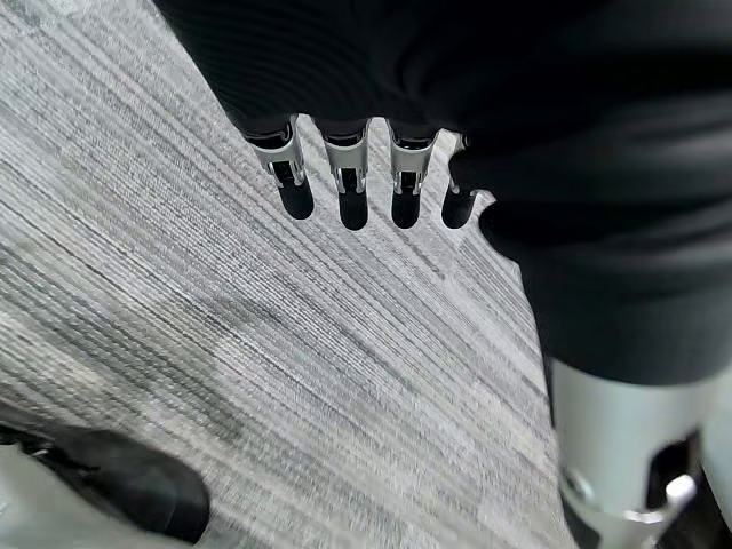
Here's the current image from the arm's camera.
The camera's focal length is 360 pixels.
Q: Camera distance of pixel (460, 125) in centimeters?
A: 6.0 cm
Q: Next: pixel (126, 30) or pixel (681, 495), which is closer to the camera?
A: pixel (681, 495)
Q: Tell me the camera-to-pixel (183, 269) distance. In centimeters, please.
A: 36.2 cm
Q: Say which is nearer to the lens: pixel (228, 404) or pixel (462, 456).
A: pixel (228, 404)
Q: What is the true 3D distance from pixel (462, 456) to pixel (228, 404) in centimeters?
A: 32.4 cm
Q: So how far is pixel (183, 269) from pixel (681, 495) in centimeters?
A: 39.2 cm
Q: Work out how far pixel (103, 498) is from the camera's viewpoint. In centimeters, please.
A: 26.6 cm
